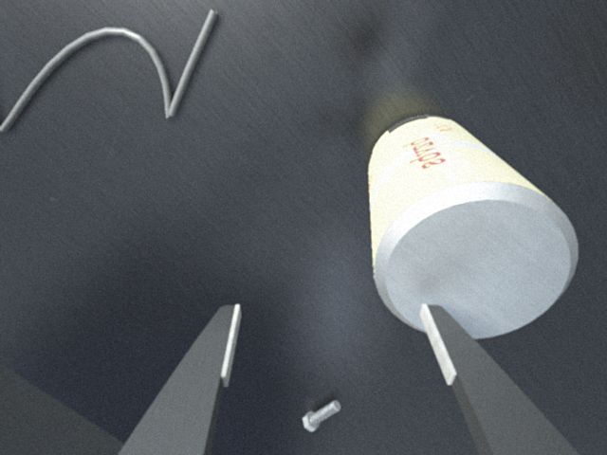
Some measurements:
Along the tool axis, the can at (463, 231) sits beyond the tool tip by 7 millimeters.
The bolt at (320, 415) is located 282 millimeters from the end effector's fingertips.
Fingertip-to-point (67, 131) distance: 247 millimeters.
